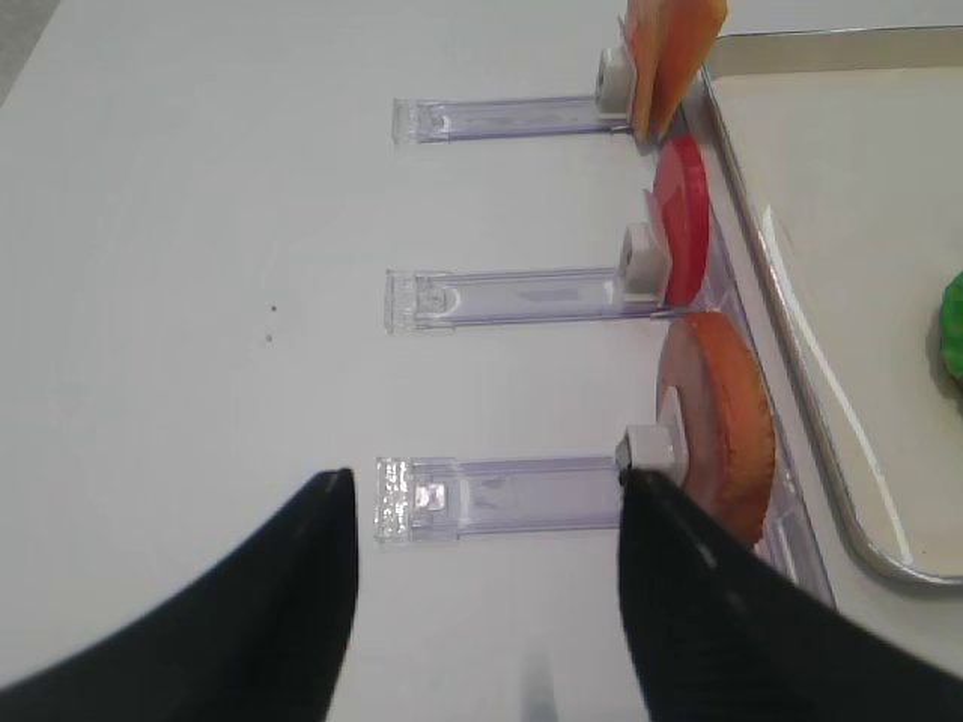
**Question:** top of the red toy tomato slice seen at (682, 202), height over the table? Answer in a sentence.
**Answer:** Its top is 3.1 inches up.

